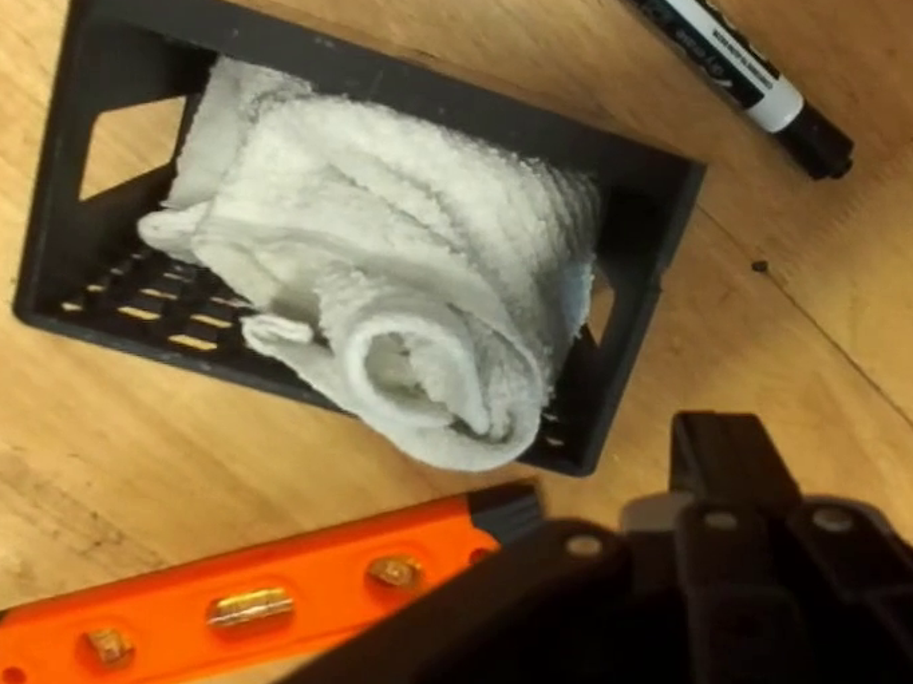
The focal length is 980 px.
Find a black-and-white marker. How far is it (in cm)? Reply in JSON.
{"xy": [699, 38], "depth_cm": 31.7}
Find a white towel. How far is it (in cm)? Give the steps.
Location: (404, 218)
Edges: (313, 387), (427, 119)
Size in pixels = √((427 − 313)² + (387 − 119)²) = 291 px
Physical size ≈ 6.2 cm
Distance from the camera = focal length × physical size ÷ size in pixels = 980 × 6.2 ÷ 291 = 20.9 cm
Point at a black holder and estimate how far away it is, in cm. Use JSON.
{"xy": [431, 98], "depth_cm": 20.3}
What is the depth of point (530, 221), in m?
0.225
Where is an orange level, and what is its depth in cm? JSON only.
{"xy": [217, 612], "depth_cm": 36.8}
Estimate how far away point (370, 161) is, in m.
0.211
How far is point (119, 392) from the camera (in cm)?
35.3
